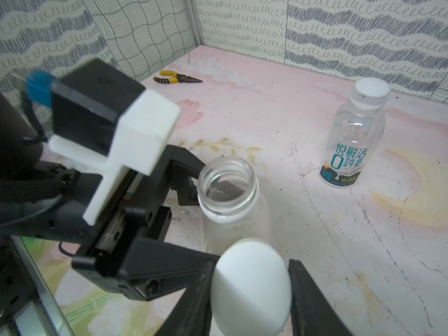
how long is the thing, the bottle @ (x=357, y=128)
(a) 0.678 meters (b) 0.077 meters (c) 0.328 meters (d) 0.159 meters
=> d
How far away does the white cap @ (x=370, y=92) sit from the point where this was shot?
(a) 0.219 meters (b) 1.036 meters (c) 0.476 meters (d) 0.101 meters
=> a
